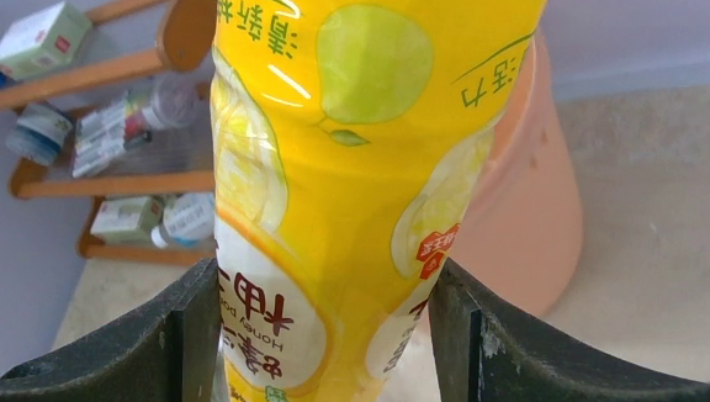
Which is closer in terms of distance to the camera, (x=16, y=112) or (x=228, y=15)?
(x=228, y=15)

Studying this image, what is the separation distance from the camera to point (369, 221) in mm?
101

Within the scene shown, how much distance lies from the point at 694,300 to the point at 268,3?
1.495 ft

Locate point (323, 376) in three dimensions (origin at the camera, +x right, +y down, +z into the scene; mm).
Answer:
(-8, 44, 131)

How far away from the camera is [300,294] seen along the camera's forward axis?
0.371 ft

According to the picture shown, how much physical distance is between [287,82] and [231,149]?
2.2 cm

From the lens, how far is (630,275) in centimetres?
45.6

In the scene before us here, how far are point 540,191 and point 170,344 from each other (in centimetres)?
29.0

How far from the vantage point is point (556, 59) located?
55.6cm

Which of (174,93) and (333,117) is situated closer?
(333,117)

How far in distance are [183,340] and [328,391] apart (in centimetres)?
5.1

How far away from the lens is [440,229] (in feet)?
0.36

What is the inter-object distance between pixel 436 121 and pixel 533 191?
25.8cm

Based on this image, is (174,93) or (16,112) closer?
(174,93)

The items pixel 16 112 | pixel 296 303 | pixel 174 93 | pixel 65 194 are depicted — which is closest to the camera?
pixel 296 303

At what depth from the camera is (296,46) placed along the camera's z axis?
0.09 metres

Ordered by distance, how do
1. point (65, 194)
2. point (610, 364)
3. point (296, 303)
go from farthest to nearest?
point (65, 194)
point (296, 303)
point (610, 364)

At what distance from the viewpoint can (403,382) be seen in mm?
510

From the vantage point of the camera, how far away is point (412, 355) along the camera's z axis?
51.8 centimetres

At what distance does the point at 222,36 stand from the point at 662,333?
0.45m

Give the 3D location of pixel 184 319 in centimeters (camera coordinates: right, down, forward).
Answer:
(-3.2, 2.2, 9.8)

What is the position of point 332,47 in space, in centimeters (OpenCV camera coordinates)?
(-0.4, -2.4, 8.3)

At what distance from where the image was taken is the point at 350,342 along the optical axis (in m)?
0.12
